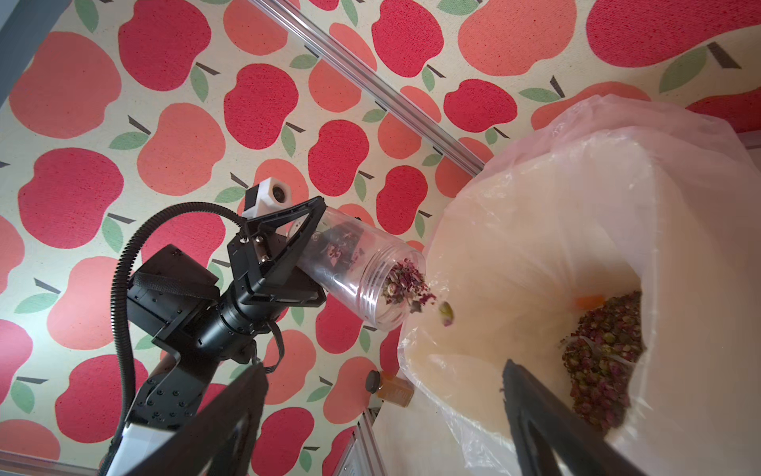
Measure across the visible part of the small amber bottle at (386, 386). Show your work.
Physical size ~ 11.6 cm
Endpoints: (367, 378), (411, 397)
Size in pixels = sqrt((411 - 367)**2 + (397 - 378)**2) = 48 px
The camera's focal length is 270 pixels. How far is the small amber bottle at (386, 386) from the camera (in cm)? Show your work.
Depth = focal length * physical size / size in pixels = 270 * 11.6 / 48 = 65.2 cm
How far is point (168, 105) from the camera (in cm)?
55.4
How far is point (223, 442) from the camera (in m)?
0.076
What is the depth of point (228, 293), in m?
0.237
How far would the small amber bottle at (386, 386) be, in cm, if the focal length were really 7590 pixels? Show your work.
Depth = focal length * physical size / size in pixels = 7590 * 11.6 / 48 = 1834.2 cm
